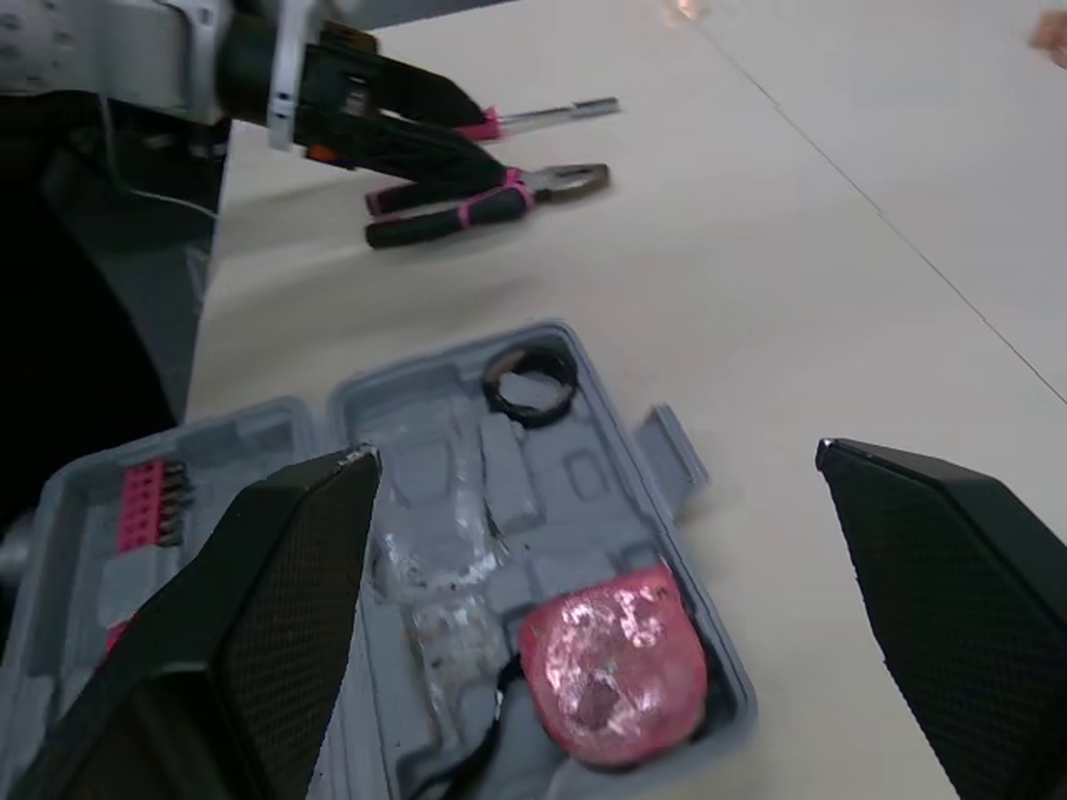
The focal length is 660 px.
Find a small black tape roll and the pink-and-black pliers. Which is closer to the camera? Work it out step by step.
Small black tape roll: pixel (539, 359), depth ≈ 31.8 cm
Pink-and-black pliers: pixel (505, 200), depth ≈ 40.3 cm
Comparison: 31.8 < 40.3
Closer to the camera: small black tape roll
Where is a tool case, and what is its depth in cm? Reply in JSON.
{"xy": [502, 517], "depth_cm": 26.4}
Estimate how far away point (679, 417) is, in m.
0.30
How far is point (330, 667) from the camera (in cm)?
8.0
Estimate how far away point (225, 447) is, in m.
0.30
